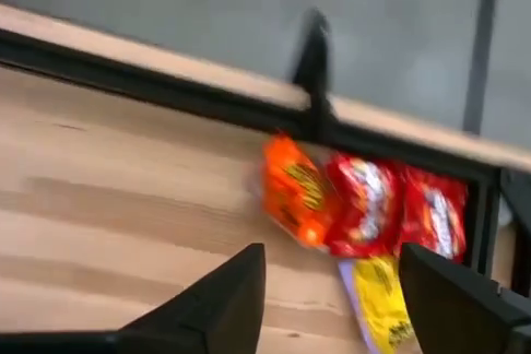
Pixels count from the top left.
**If the orange packet near x=298, y=202 were nudged slightly to the left in the image, would the gap between it and the red candy packet near x=436, y=192 in the photo shrink?
A) no
B) yes**
A) no

**Which edge of the red candy packet near x=436, y=192, right or left as the camera sees it, should a person grab to hold it at the end farthest from the gripper?
A) right
B) left**
A) right

